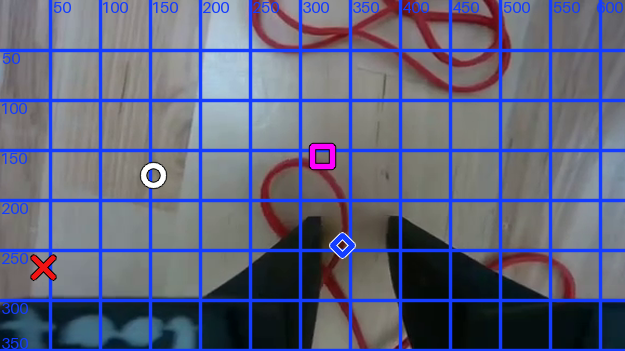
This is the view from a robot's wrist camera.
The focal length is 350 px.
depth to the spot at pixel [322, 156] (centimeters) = 10
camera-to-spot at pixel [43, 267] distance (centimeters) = 11
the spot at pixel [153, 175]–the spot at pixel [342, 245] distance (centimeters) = 6
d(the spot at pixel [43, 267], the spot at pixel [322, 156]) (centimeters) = 9
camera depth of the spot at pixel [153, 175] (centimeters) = 10
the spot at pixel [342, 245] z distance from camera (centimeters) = 10
